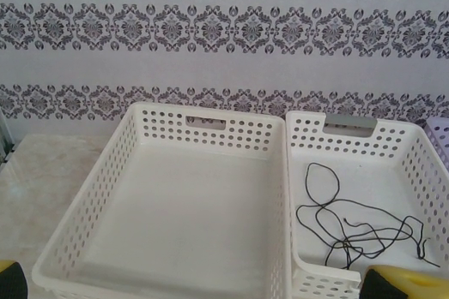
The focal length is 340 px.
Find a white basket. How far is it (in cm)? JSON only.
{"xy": [172, 239], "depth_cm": 45.8}
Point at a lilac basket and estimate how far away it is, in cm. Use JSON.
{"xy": [448, 134], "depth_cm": 54.4}
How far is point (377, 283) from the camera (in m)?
0.09
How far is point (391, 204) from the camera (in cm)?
50.4
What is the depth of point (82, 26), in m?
0.51
